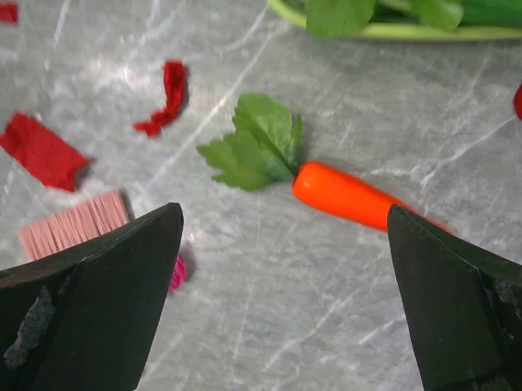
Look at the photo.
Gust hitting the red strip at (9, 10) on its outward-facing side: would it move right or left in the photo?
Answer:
Right
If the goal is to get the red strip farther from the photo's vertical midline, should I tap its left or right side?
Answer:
Right
